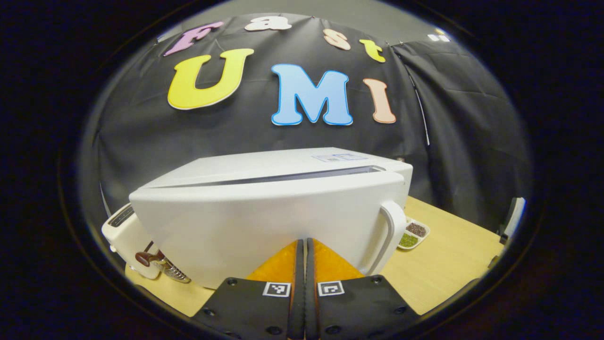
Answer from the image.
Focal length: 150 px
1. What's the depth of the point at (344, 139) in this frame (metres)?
Around 0.616 metres.
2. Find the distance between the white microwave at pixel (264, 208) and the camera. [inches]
Close to 4.7 inches.
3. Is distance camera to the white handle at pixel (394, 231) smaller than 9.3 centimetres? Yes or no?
No
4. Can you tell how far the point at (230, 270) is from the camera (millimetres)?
The point at (230, 270) sits about 133 millimetres away.
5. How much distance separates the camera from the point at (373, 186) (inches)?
About 5.5 inches.
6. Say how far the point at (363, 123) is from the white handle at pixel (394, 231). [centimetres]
Somewhere around 64.0 centimetres.
